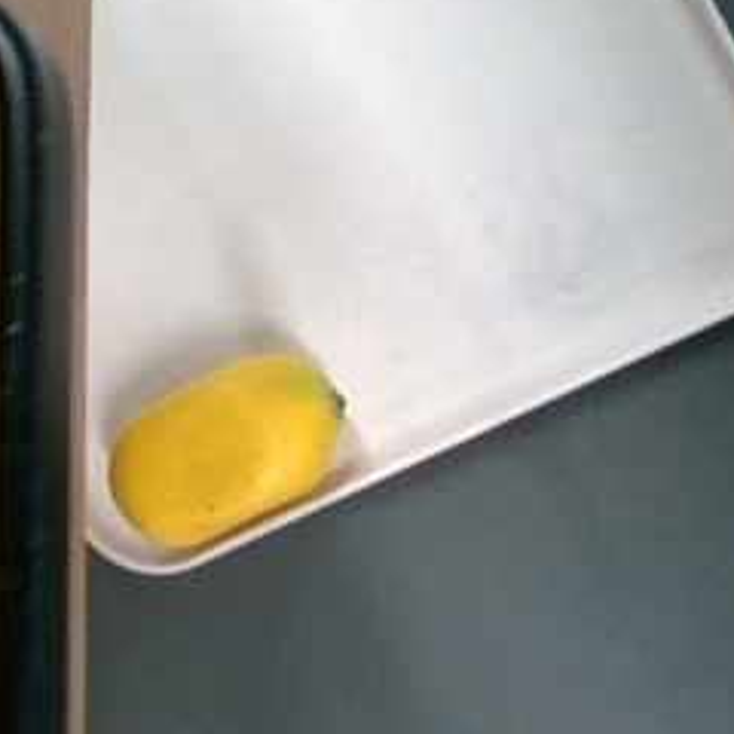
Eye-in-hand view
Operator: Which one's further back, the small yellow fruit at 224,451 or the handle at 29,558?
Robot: The small yellow fruit is further.
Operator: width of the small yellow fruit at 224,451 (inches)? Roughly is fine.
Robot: Just about 2 in.
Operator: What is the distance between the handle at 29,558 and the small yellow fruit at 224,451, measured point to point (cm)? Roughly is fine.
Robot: About 23 cm.
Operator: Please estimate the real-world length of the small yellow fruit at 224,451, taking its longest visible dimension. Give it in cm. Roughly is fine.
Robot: It comes to about 8 cm.
